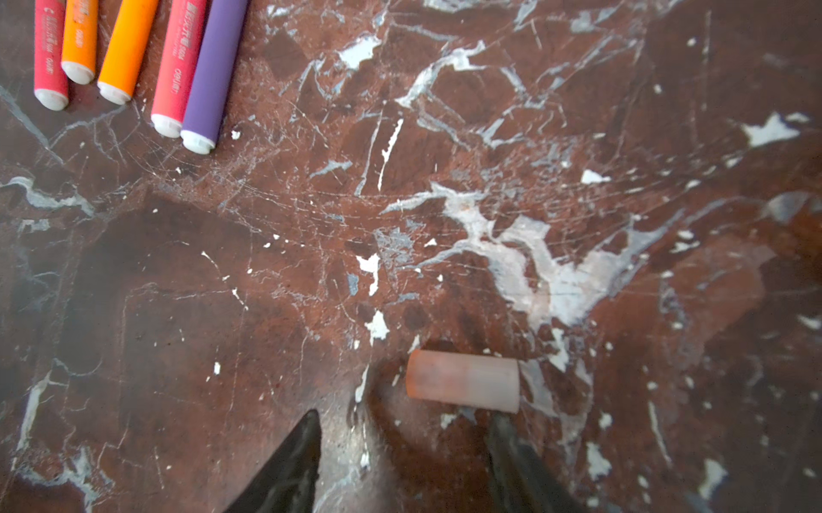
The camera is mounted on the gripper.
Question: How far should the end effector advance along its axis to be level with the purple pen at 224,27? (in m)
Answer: 0.136 meters

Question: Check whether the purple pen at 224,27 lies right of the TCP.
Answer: No

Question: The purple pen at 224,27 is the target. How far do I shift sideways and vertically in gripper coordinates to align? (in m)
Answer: Left by 0.095 meters and up by 0.123 meters

